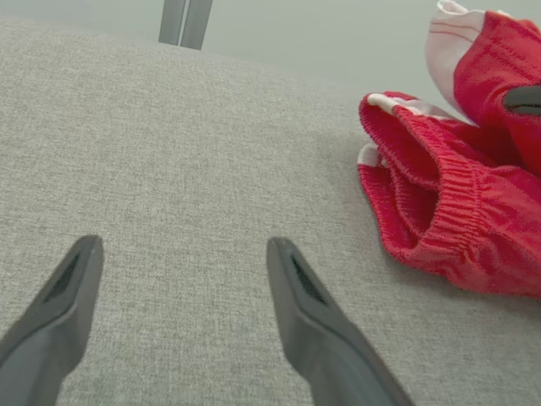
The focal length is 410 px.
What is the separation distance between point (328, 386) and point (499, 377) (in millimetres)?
154

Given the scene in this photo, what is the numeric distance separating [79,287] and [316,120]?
256mm

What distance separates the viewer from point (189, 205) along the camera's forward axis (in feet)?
0.659

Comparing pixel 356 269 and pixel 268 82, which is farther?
pixel 268 82

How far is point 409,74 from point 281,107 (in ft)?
1.917

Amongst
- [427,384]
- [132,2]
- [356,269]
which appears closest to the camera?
[427,384]

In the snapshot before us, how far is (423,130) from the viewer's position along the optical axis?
219 mm

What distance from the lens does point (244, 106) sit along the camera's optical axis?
0.974 feet

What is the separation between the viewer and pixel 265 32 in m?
0.709

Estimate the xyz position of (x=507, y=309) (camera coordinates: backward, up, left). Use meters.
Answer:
(-0.228, -0.053, -0.116)

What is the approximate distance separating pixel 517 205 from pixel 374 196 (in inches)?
2.58

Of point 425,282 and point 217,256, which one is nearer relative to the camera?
point 217,256

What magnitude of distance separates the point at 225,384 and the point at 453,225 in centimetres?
11.7

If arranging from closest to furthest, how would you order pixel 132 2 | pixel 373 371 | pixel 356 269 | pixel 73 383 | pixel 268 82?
pixel 373 371 → pixel 73 383 → pixel 356 269 → pixel 268 82 → pixel 132 2

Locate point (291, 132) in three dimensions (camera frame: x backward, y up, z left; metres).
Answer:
(-0.289, 0.048, -0.013)

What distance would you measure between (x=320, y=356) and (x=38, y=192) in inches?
6.07

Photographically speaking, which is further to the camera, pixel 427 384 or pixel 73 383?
pixel 427 384

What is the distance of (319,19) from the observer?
28.17 inches

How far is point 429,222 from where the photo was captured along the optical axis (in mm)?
215

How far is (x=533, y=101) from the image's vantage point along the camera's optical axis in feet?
0.679

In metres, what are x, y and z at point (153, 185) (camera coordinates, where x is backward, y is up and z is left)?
(-0.203, 0.009, 0.059)

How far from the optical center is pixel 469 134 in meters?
0.229

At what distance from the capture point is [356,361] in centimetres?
7.4
